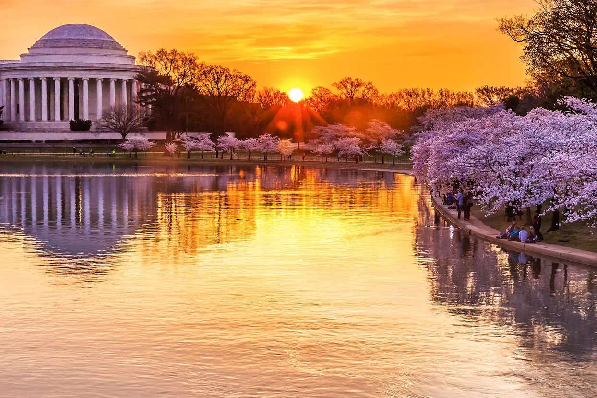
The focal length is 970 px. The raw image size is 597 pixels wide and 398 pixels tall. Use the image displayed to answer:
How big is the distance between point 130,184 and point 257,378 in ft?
191

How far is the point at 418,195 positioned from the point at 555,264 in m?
35.5

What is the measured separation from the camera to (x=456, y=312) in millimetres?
23402

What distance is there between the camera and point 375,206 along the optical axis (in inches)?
2186

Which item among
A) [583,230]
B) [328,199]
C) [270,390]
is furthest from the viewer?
[328,199]

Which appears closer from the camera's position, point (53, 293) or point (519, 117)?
point (53, 293)

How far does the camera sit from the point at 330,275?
94.7 feet

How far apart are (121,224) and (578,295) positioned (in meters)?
22.5

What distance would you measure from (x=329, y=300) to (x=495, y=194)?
1989 cm

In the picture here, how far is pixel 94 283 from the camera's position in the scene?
2669 centimetres

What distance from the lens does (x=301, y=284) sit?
27.1m

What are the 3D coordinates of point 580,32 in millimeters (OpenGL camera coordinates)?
(18060, 10615, -62510)

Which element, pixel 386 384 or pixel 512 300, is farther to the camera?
pixel 512 300

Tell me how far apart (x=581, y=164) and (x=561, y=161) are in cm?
123

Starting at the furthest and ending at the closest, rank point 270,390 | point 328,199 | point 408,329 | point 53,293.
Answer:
point 328,199, point 53,293, point 408,329, point 270,390

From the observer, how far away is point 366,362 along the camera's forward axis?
59.4ft

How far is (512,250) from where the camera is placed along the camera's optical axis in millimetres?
36536

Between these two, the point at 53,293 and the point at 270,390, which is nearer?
the point at 270,390

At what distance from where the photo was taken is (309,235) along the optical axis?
129 ft

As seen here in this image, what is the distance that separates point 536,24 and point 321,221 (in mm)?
27806

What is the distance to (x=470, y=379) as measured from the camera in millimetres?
17031

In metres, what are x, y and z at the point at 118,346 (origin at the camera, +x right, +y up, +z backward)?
(-3.53, -2.90, -19.04)

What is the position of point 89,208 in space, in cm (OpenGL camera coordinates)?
(-1096, -48, -5099)
